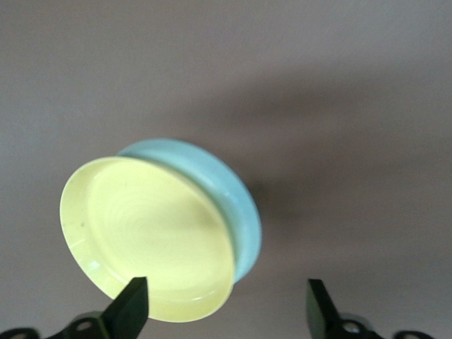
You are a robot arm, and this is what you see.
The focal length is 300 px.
the yellow plate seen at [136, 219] sideways correction (centimetres; use signs: + is right):
-8.8
forward distance from the gripper tips along the gripper's pointing direction to the yellow plate (centimetres):
10.3
fingers-to-yellow plate vertical offset, gripper frame (centimetres; positive means up):
1.2
